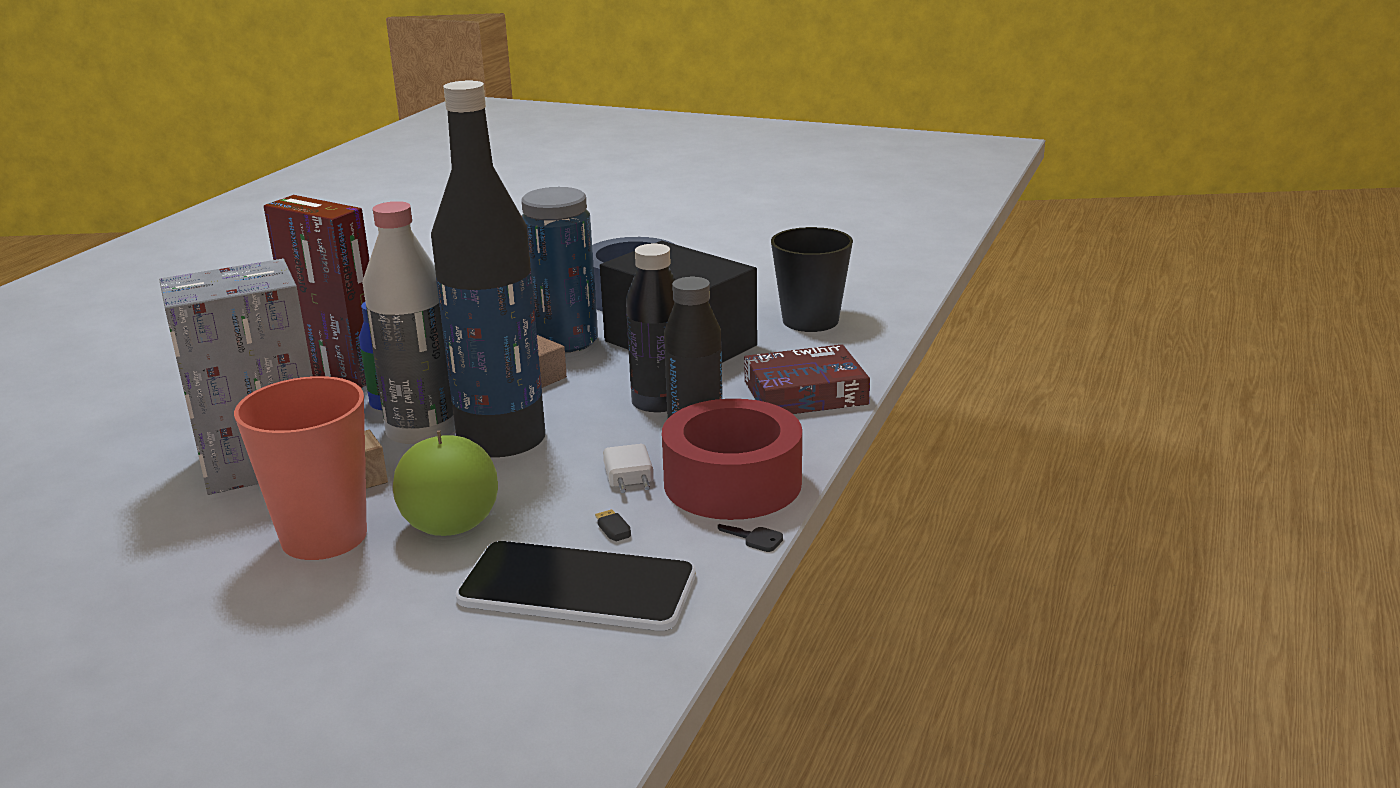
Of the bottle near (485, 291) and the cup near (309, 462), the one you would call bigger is the bottle.
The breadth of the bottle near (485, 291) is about seven centimetres.
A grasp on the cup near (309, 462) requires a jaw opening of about eight centimetres.
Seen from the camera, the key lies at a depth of ninety-three centimetres.
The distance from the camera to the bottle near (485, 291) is ninety-nine centimetres.
